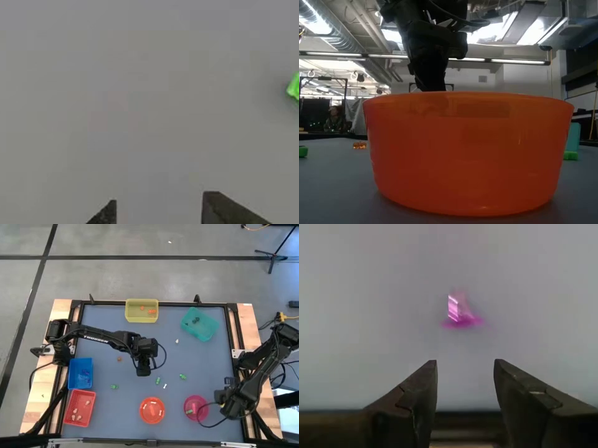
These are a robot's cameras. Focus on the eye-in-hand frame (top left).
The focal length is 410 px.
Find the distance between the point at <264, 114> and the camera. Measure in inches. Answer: The depth is 8 inches.
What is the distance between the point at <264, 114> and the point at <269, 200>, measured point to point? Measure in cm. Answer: Looks like 4 centimetres.
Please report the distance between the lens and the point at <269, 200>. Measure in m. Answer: 0.19 metres or so.
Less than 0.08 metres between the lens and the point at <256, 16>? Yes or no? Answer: No
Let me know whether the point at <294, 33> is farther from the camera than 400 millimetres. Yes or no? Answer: No
